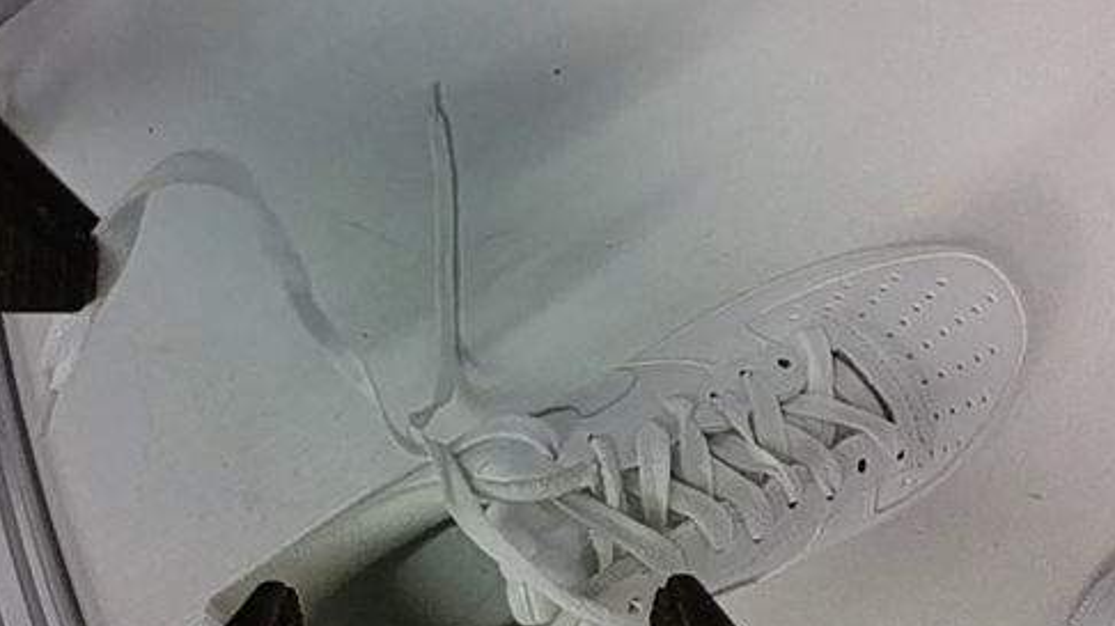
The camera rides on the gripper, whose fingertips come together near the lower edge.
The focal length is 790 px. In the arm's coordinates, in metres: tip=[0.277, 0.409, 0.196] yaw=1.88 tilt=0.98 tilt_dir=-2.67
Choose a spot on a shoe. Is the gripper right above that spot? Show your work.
Shoe: pixel (794, 418)
Going straight down, the gripper lands at: (578, 608)
Error right in the image ≈ 0.060 m
Error up in the image ≈ 0.047 m
Image right, in the arm's axes = (cos(yaw), sin(yaw)) = (cos(1.88), sin(1.88)) = (-0.304, 0.953)
Image up, in the arm's axes = (-sin(yaw), cos(yaw)) = (-0.953, -0.304)
Move = error right · image right + error up · image up = 0.060 · (-0.304, 0.953) + 0.047 · (-0.953, -0.304) = (-0.063, 0.043) m
Target = tip + move = (0.277, 0.409) + (-0.063, 0.043) = (0.214, 0.452) m
Distance to move = √((-0.063)² + 0.043²) = 0.076 m
Lined up (within 0.02 m)? 0.076 ≥ 0.02, so no
